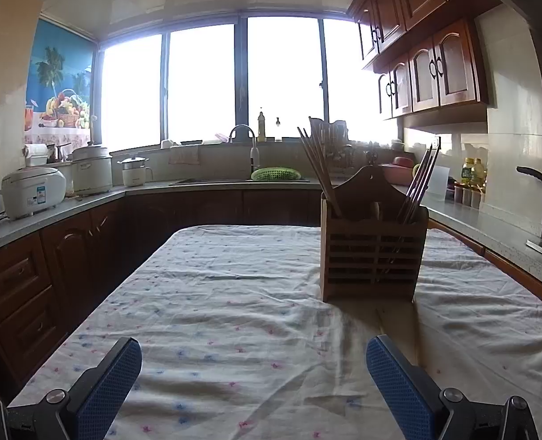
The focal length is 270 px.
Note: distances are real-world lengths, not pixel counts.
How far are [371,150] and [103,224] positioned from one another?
1.70m

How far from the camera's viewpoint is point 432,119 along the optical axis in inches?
56.26

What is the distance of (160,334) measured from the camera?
0.28m

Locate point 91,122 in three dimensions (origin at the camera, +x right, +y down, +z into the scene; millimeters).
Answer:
(-1570, -941, 1956)

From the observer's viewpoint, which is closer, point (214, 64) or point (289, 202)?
point (289, 202)

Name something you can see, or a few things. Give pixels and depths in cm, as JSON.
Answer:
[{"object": "green basket", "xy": [276, 174], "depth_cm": 155.8}, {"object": "slatted wooden utensil holder", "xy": [372, 254], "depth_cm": 34.8}]

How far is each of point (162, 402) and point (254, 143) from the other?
1778 mm

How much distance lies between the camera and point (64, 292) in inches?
34.88

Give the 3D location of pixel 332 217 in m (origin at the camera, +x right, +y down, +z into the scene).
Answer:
(0.079, -0.004, 0.350)

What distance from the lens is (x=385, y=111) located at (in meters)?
1.77

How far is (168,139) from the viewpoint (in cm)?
212.2

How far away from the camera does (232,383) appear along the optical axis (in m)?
0.21

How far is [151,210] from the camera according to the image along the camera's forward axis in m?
1.48

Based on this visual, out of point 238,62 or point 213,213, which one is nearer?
point 213,213

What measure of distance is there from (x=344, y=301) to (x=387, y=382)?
0.29 m

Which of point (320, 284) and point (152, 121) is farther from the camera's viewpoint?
point (152, 121)

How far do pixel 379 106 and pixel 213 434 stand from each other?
219.7 centimetres

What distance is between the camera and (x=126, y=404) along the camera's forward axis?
0.563 ft
